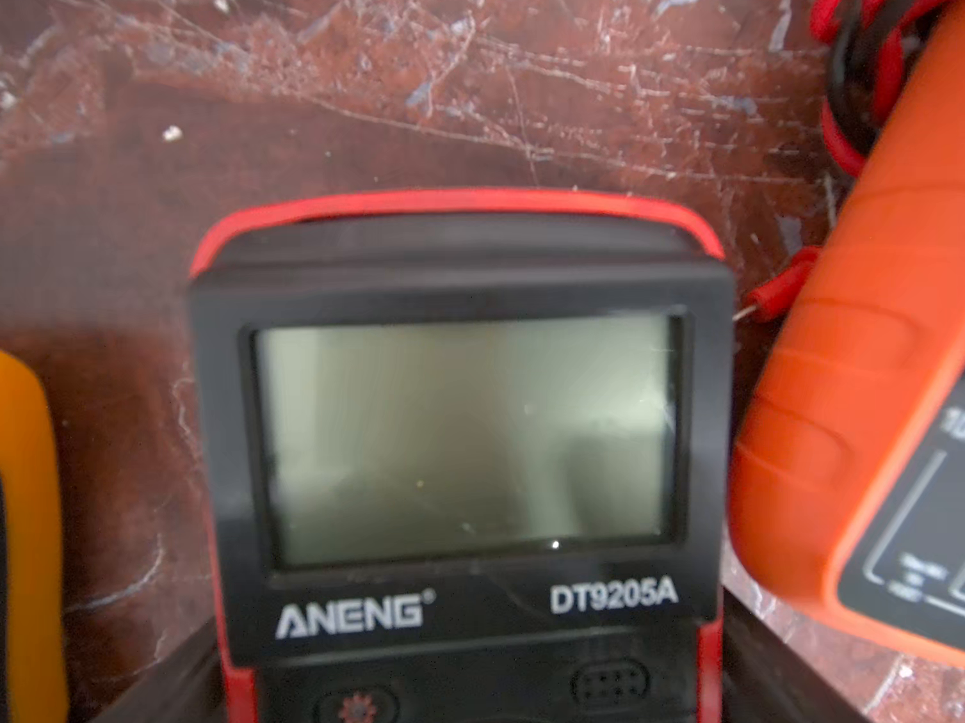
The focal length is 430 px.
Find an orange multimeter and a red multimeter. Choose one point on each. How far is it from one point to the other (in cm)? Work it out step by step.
Orange multimeter: at (915, 477), depth ~ 5.9 cm
Red multimeter: at (454, 578), depth ~ 6.3 cm
Offset in the image plane ~ 6.6 cm
Depth offset = 6.3 - 5.9 = 0.4 cm
Distance = sqrt(offset in the image plane**2 + depth offset**2) = sqrt(6.6**2 + 0.4**2) = 6.6 cm
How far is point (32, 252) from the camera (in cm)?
8.7
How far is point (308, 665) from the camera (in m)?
0.06
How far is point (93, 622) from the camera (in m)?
0.10
